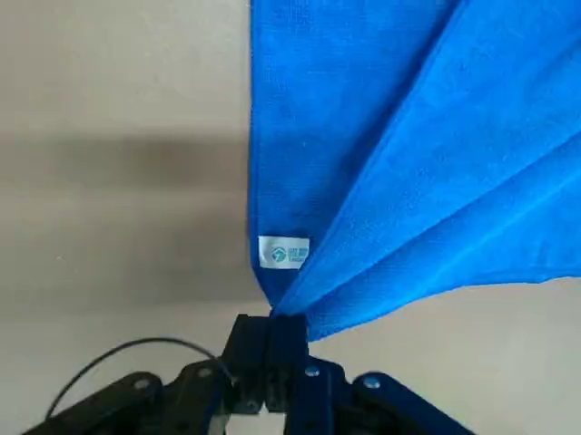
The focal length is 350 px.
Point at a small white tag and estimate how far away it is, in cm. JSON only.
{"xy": [283, 253], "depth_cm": 23.5}
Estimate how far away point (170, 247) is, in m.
0.228
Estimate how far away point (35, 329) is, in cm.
23.4
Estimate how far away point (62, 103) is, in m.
0.186
